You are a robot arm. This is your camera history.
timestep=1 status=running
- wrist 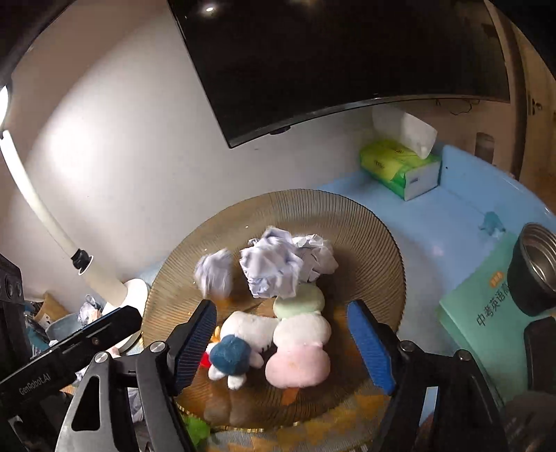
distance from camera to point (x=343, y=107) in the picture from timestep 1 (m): 0.216
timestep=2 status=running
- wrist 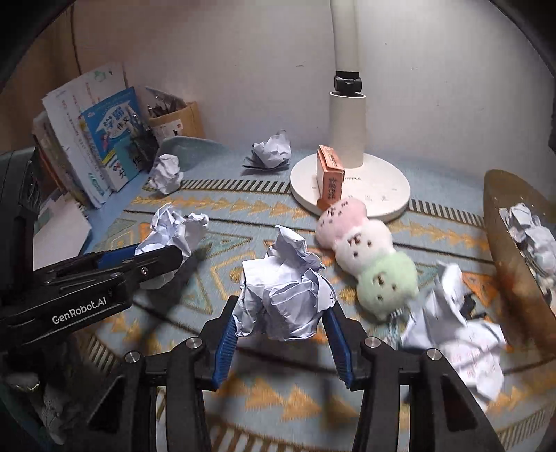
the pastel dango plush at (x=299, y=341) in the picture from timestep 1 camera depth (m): 0.170
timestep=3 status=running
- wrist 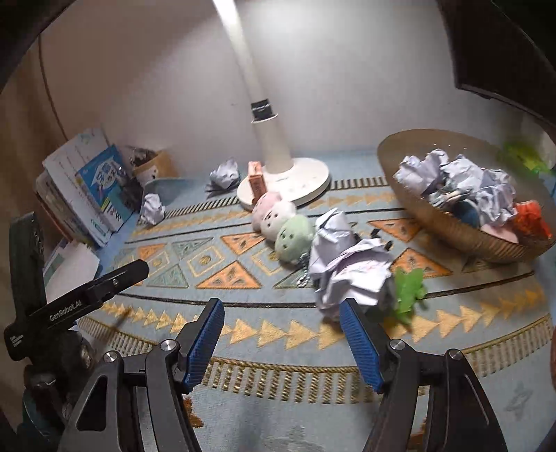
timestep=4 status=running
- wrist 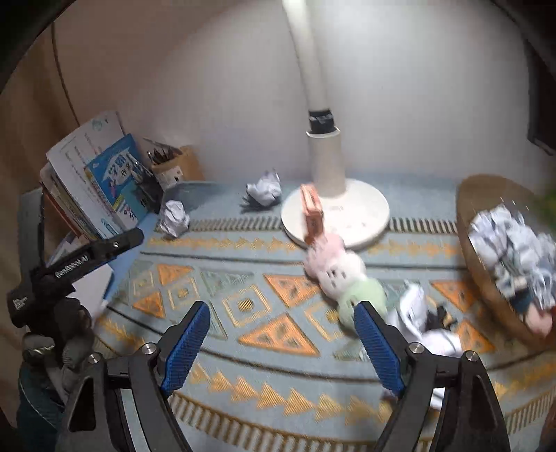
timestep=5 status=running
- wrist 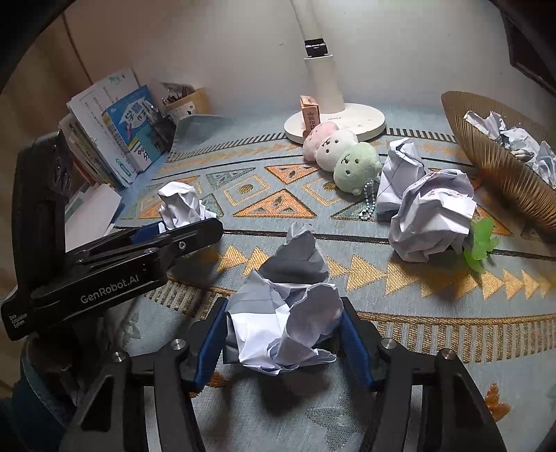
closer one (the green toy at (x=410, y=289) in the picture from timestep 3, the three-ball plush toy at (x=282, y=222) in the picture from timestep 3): green toy
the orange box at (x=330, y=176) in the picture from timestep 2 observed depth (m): 0.191
